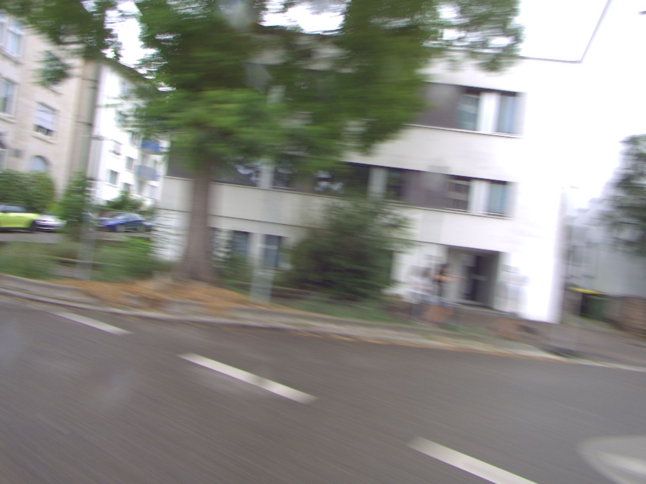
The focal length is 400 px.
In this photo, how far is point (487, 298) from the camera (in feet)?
57.0

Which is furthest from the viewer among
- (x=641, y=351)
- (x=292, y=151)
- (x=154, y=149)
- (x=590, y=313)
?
(x=590, y=313)

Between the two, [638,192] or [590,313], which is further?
[590,313]

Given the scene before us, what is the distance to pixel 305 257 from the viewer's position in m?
12.0

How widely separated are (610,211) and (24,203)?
103 feet

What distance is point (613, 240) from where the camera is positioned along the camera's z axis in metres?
18.2

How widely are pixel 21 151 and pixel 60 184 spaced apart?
546 centimetres

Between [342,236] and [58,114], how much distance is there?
3017 cm

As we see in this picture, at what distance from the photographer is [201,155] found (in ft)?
21.9

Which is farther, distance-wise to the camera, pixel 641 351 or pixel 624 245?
pixel 624 245

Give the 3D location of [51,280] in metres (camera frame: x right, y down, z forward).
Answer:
(-5.98, 0.84, 9.06)

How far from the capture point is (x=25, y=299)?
7.08 meters

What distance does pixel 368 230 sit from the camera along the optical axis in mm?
11579

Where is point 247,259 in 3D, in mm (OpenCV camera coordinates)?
(-2730, 617, 14533)

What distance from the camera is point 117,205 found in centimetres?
3666

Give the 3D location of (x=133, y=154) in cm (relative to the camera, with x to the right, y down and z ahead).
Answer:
(-1949, -865, 4229)

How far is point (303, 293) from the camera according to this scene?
1182cm

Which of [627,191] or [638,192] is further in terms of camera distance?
[627,191]

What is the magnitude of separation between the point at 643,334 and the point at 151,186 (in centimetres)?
4582

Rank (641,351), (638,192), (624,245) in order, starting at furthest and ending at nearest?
(624,245) > (638,192) > (641,351)

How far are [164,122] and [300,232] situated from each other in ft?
25.5

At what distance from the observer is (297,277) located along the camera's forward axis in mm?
12309

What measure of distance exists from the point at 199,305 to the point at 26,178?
2514cm
